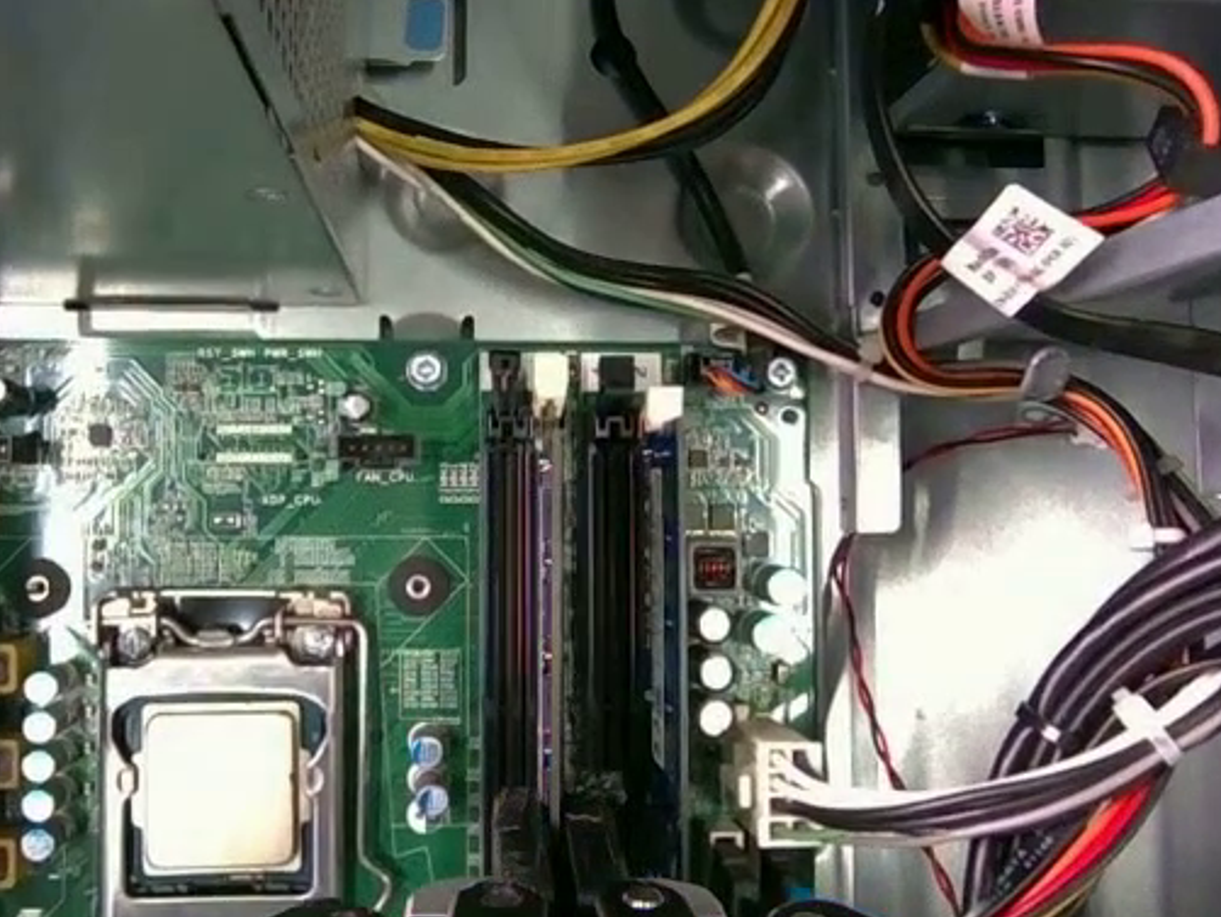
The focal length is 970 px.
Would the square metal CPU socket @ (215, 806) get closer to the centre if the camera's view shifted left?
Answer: Yes
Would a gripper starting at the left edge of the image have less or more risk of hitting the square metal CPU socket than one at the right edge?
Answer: More
